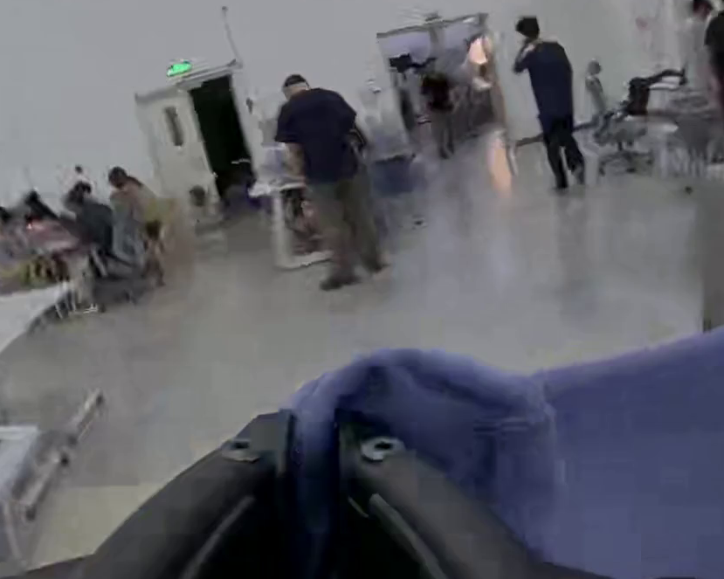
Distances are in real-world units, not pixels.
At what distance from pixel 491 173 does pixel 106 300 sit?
15.569ft

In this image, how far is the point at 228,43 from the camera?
5.90 metres

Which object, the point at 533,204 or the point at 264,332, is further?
the point at 533,204

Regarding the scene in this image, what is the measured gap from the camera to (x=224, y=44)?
5901 millimetres

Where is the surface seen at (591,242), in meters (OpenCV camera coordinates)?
(1.720, -0.297, 3.484)

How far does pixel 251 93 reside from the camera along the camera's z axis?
620.0 cm

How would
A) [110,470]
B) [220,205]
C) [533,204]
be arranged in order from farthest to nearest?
[220,205] > [533,204] > [110,470]

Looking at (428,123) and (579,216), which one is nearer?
(579,216)

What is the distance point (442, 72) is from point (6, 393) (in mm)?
6566

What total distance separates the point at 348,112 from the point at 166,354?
210.5 centimetres

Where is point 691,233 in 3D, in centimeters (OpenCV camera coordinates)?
(240.8, -30.1, 314.0)

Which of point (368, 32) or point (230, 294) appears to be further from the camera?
point (368, 32)

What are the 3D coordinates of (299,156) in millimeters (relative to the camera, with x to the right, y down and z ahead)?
(-425, -902, 3277)

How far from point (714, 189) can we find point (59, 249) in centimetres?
474.1

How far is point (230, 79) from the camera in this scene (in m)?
6.11

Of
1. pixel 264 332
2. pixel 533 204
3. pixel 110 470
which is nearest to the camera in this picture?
pixel 110 470

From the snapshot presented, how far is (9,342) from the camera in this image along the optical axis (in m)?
1.79

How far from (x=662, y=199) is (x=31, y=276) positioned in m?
5.83

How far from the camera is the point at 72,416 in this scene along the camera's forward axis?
2.59 metres

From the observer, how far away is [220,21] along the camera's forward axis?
577.5 centimetres

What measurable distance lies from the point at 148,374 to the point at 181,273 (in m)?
2.12

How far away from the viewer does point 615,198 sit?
13.760 ft

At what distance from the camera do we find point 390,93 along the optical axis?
6.53 meters
